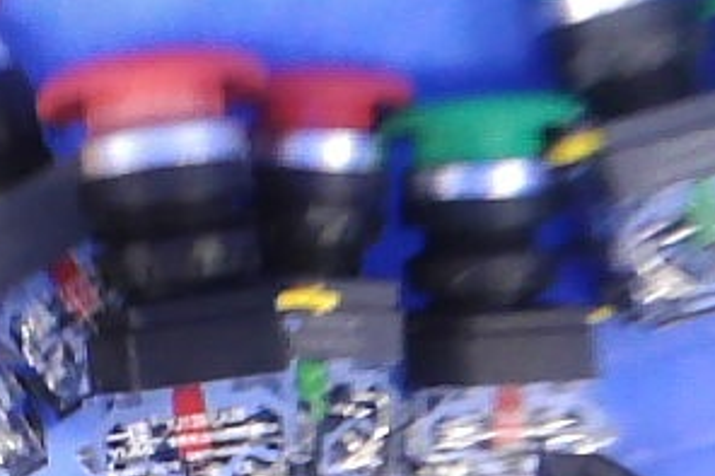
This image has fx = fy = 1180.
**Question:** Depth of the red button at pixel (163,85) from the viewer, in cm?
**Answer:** 18.7 centimeters

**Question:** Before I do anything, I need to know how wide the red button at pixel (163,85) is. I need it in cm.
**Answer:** 1.1 centimeters

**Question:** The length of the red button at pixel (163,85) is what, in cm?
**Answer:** 3.7 centimeters

